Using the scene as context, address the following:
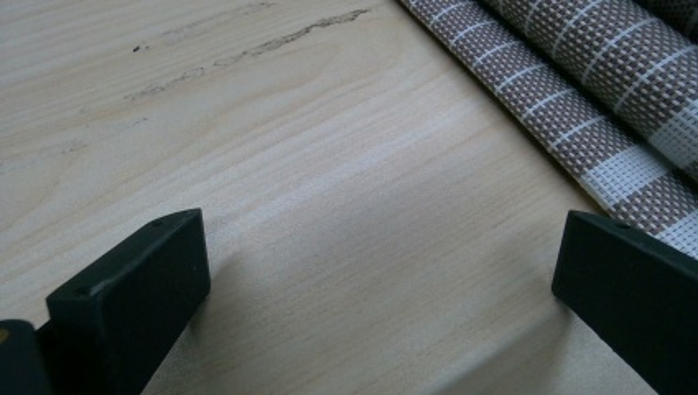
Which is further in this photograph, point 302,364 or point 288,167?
point 288,167

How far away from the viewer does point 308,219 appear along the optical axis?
0.345 ft

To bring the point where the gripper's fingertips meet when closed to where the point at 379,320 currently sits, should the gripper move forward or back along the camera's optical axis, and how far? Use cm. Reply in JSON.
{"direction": "back", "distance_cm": 2.1}

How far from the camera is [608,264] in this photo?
0.228 feet

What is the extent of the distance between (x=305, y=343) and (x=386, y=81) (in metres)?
0.09

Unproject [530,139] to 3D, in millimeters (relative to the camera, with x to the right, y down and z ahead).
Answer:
(60, -19, 117)

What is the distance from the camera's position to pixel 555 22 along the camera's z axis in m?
0.11

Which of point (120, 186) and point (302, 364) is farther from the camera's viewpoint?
point (120, 186)

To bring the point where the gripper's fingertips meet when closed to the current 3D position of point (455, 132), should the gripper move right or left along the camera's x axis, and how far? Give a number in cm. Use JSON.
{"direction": "right", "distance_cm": 2.6}

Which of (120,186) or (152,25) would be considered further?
(152,25)

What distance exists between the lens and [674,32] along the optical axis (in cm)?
9.7

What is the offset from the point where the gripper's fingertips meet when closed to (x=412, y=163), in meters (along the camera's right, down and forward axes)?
(0.010, -0.018, 0.000)

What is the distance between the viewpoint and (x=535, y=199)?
10.7 centimetres

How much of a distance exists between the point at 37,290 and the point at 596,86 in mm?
169

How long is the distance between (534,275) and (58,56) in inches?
7.26

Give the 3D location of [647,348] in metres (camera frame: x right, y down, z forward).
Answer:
(0.053, 0.027, 0.063)

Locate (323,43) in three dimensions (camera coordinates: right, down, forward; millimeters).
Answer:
(-10, -60, 139)

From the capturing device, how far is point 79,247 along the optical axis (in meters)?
0.10

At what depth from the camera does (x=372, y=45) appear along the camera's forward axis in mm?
138

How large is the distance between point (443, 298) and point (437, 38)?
100 millimetres

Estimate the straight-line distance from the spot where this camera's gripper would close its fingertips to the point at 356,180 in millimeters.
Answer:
15

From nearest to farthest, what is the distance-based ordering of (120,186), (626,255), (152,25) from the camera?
(626,255) → (120,186) → (152,25)

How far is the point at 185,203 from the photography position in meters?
0.11

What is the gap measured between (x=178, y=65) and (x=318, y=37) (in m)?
0.05

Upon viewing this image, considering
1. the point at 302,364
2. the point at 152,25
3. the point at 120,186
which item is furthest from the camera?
the point at 152,25

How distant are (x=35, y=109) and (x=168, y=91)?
0.153ft

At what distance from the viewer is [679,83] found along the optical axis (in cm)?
9.1
